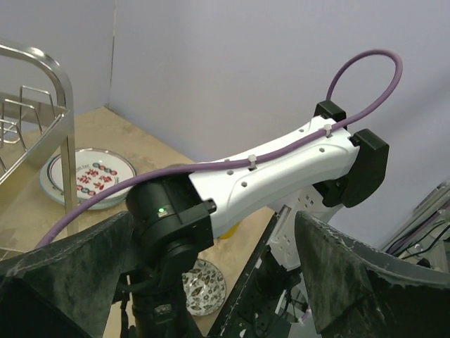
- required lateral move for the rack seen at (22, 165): Left
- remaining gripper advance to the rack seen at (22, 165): 3.1 in
